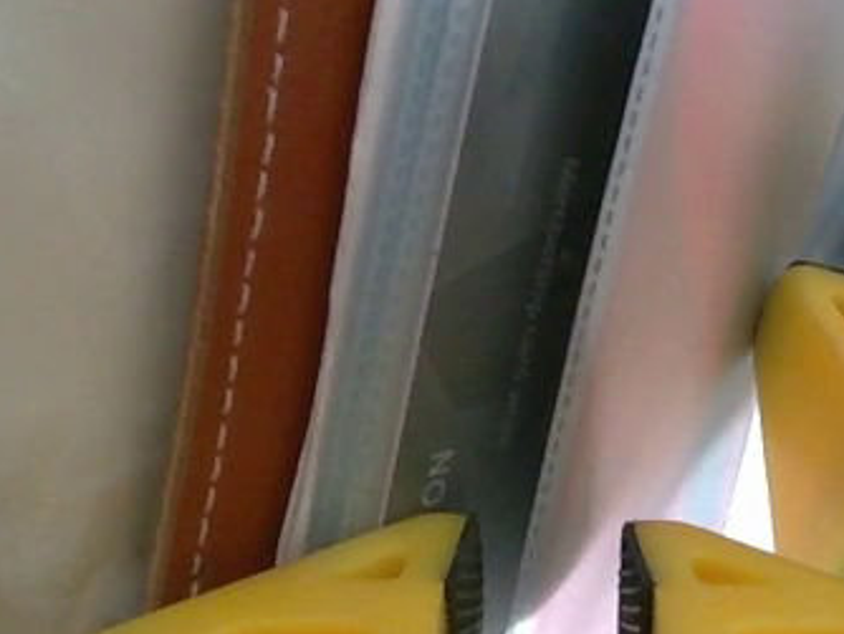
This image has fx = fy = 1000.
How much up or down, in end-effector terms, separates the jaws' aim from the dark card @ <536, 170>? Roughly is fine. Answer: up by 4 cm
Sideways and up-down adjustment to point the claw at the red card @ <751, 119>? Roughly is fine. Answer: right by 2 cm, up by 3 cm
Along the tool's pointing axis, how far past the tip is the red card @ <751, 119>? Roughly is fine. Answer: 3 cm
